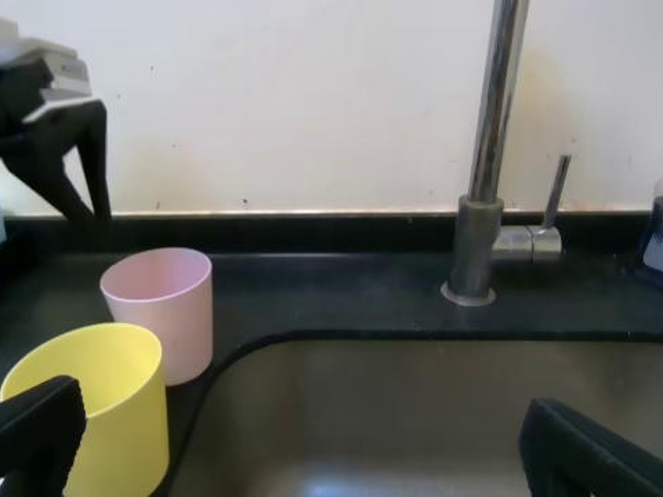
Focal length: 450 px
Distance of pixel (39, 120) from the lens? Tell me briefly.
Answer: The camera sees pixel (39, 120) at a depth of 0.209 m.
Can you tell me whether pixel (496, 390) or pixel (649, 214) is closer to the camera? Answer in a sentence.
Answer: Looking at pixel (496, 390) and pixel (649, 214), the camera sits closer to pixel (496, 390).
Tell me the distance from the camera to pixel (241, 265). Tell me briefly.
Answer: In camera coordinates, pixel (241, 265) has a depth of 0.494 m.
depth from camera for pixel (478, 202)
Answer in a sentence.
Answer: The estimated depth of pixel (478, 202) from the camera is 0.407 m.
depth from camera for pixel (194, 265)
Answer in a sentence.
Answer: From the look of it, pixel (194, 265) is 0.344 m from the camera.
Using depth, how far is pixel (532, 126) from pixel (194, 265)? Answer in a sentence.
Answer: Measured point to point, pixel (532, 126) and pixel (194, 265) are 0.384 m apart.
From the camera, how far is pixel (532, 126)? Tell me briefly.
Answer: In camera coordinates, pixel (532, 126) has a depth of 0.499 m.
